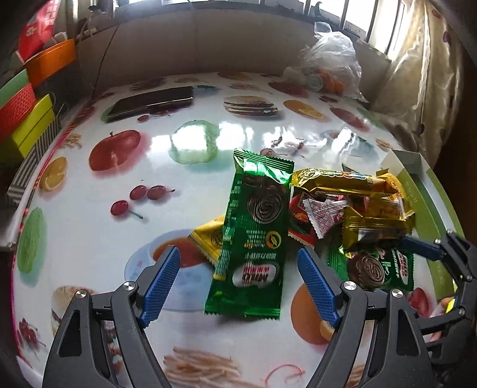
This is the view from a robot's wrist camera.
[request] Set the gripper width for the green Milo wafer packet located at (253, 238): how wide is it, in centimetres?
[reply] Maybe 4.6 centimetres.
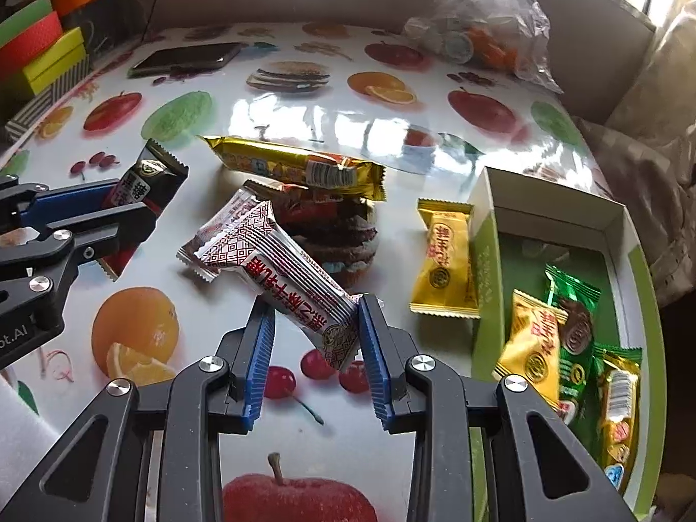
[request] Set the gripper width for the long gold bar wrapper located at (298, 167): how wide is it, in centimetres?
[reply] Maybe 2.2 centimetres.
